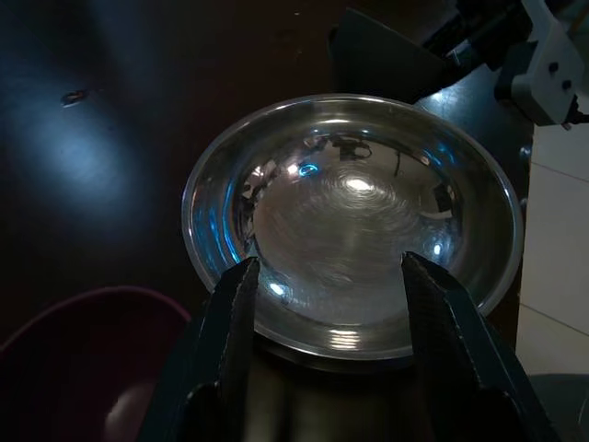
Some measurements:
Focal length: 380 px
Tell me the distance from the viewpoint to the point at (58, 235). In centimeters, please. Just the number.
24.1
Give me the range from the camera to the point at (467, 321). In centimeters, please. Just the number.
7.5
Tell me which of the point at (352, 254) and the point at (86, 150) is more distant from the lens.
point at (86, 150)
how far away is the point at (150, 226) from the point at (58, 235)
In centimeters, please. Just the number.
5.9
